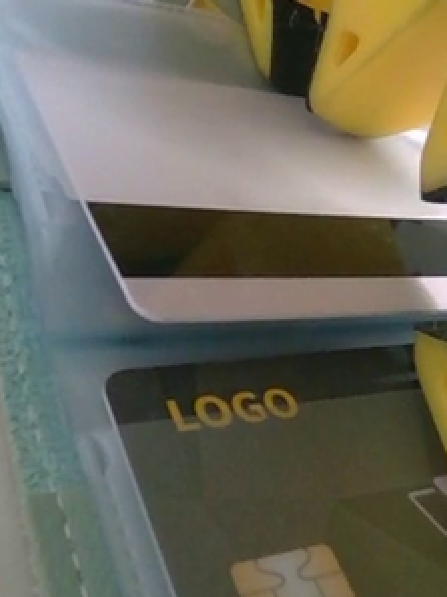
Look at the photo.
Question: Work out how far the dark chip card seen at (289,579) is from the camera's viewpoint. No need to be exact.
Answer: 71 millimeters

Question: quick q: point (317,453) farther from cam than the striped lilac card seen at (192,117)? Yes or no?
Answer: No

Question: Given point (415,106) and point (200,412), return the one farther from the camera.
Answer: Point (415,106)

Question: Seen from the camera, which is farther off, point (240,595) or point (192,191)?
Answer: Point (192,191)

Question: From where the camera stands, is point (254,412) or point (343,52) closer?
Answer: Point (254,412)

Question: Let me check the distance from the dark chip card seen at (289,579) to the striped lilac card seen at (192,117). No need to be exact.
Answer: 66 millimeters

